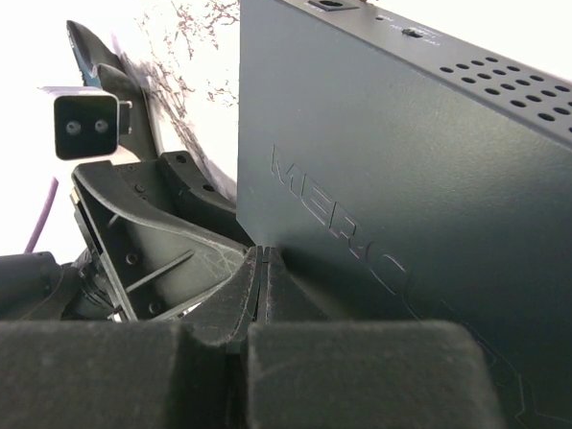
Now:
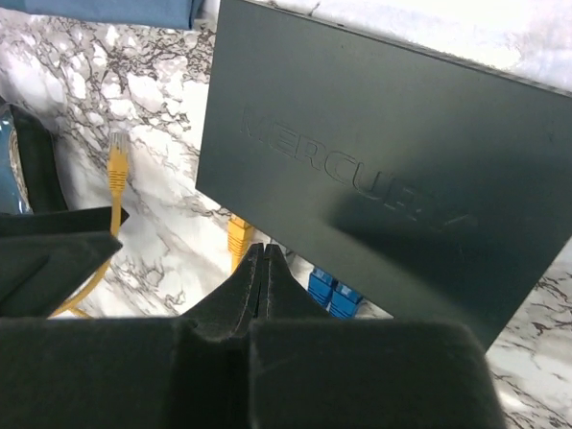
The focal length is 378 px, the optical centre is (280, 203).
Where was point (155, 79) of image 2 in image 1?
[217, 48]
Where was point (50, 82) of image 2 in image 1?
[139, 38]
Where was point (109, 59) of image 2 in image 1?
[178, 19]
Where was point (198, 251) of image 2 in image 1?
hidden
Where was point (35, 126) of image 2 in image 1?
[124, 86]
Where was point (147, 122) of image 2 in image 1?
[212, 98]
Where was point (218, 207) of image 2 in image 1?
hidden
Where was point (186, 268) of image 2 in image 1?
hidden
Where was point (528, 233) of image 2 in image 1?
out of view
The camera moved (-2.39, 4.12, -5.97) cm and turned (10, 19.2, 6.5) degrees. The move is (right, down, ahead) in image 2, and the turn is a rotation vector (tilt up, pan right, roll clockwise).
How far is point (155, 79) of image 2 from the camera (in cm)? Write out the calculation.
In image 1: (217, 48)
Lens distortion: small
Without the rotation = (217, 48) rotated by (-10, -19.2, -6.5) degrees = (66, 123)
Parallax in x = 66 - 155 = -89 px
Pixels from centre = 66 - 280 = -214 px
Depth = (focal length * move right - pixels from centre * move ahead) / parallax = (378 * (-2.39) - (-214) * (-5.97)) / (-89) = (-903.42 - 1277.58) / (-89) = -2181 / (-89) = 24.5 cm
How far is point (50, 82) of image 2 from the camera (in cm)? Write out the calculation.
In image 1: (139, 38)
Lens distortion: small
Without the rotation = (139, 38) rotated by (-10, -19.2, -6.5) degrees = (-36, 113)
Parallax in x = -36 - 50 = -86 px
Pixels from centre = -36 - 280 = -316 px
Depth = (focal length * move right - pixels from centre * move ahead) / parallax = (378 * (-2.39) - (-316) * (-5.97)) / (-86) = (-903.42 - 1886.52) / (-86) = -2789.94 / (-86) = 32.4 cm
